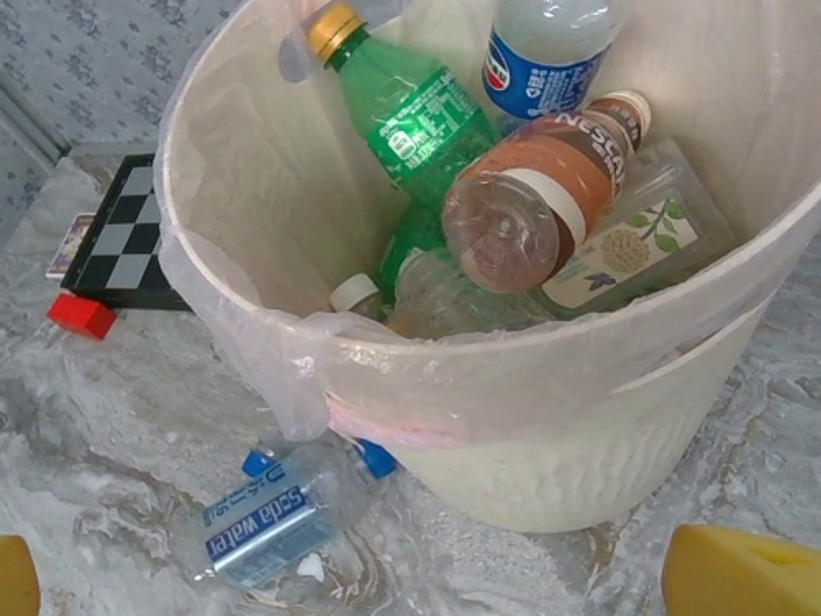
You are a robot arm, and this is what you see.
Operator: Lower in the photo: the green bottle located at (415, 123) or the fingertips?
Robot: In the photo, the fingertips appear lower than the green bottle located at (415, 123).
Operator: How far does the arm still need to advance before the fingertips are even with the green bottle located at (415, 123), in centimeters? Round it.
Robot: Around 27cm forward.
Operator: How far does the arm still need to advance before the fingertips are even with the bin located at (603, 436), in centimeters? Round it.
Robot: Around 14cm forward.
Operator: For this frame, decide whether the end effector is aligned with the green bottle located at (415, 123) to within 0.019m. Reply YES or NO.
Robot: NO
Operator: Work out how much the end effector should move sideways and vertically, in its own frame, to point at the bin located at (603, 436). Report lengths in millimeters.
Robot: It's 102mm right and 76mm down.
